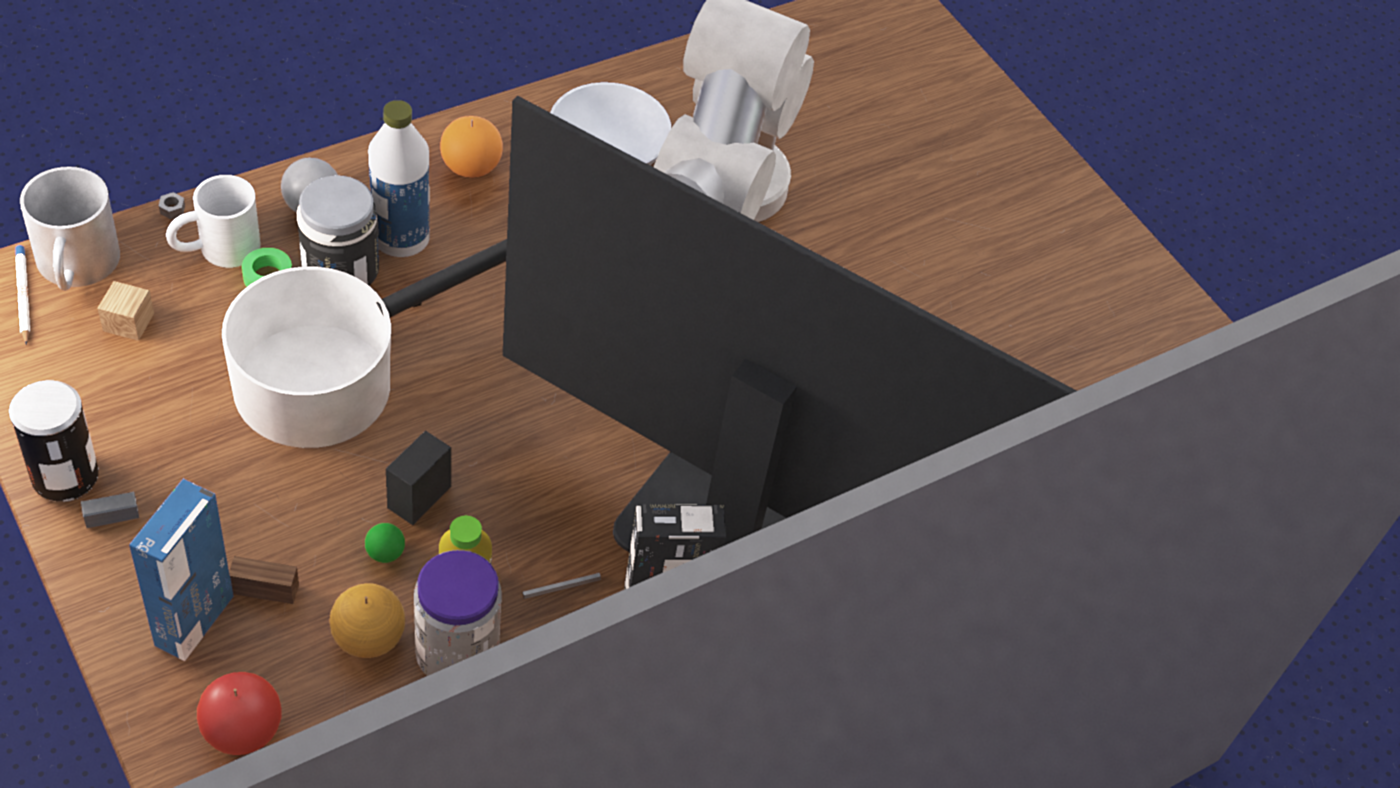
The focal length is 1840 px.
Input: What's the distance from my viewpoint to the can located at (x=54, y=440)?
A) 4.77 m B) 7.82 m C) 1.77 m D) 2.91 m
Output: C)
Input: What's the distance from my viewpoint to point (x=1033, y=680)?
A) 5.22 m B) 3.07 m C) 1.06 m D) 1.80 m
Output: D)
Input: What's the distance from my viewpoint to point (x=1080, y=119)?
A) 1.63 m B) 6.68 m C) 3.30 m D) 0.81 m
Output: C)
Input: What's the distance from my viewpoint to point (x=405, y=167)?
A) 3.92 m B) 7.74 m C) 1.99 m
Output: C)
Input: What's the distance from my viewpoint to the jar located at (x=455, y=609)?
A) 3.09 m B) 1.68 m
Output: B)
